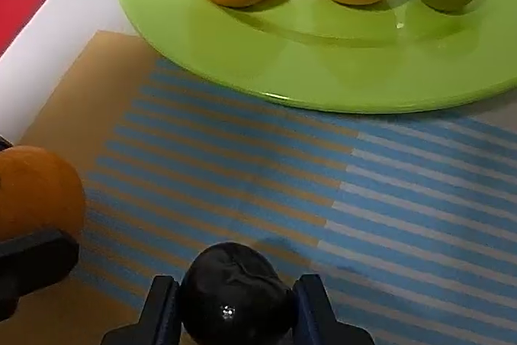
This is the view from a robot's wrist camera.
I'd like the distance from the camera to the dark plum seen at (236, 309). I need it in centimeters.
10.5 centimeters
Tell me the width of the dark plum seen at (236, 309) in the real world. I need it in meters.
0.029 meters
